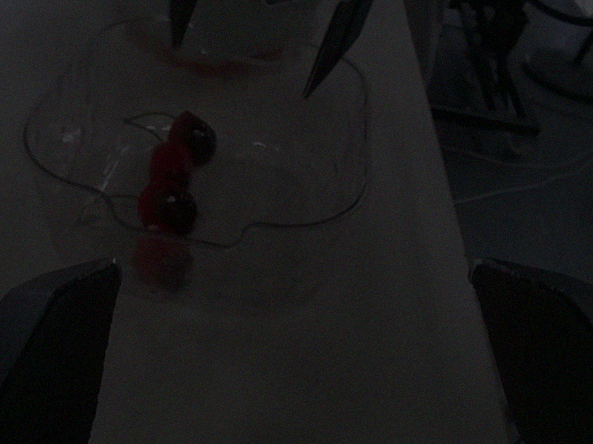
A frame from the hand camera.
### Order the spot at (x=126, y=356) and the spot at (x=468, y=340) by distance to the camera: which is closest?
The spot at (x=126, y=356)

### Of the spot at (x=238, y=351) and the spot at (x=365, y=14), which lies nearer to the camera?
The spot at (x=238, y=351)

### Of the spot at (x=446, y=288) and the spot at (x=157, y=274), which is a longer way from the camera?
The spot at (x=446, y=288)

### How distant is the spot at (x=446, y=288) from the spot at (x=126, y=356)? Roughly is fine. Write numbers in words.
Seventeen centimetres

